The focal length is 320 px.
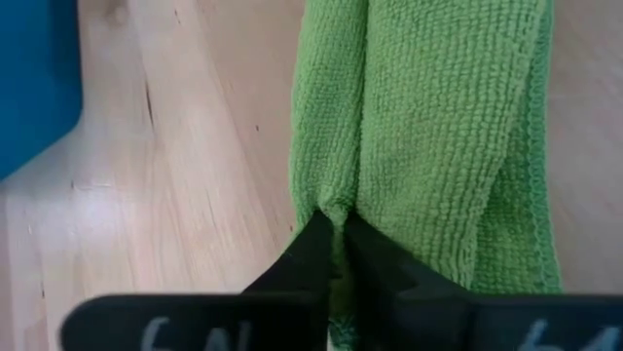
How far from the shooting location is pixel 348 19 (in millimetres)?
100

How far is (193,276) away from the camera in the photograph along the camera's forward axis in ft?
0.455

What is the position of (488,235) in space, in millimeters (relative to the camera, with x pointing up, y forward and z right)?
(-16, 83, 46)

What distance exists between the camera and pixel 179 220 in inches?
5.73

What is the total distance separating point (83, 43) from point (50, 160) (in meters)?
0.081

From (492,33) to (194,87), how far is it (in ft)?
0.397

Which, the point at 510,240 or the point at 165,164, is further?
the point at 165,164

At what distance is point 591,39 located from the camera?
0.078 m

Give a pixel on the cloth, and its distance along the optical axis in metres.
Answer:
[439,136], 0.083 metres

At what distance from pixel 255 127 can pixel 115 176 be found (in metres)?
0.099

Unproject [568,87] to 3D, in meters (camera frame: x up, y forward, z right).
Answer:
(0.022, 0.079, 0.065)

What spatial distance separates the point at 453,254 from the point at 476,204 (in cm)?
1.4

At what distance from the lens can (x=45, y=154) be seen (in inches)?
8.46

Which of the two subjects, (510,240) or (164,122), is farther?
(164,122)

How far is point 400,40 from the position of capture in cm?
9.0

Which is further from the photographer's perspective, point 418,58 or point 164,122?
point 164,122

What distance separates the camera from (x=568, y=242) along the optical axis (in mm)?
76

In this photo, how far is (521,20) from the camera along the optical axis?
0.077 meters
